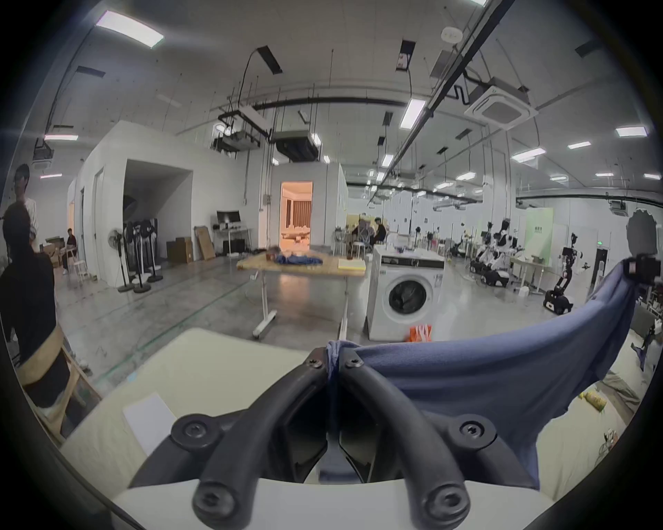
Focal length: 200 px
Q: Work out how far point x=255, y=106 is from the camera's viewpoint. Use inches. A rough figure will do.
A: 126 in
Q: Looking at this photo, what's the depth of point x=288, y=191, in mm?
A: 6868 mm
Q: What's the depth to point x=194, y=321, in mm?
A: 1725 mm
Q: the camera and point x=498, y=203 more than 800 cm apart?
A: no
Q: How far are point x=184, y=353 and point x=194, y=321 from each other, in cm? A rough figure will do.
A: 148 cm
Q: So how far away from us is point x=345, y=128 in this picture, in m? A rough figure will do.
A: 6.92 m
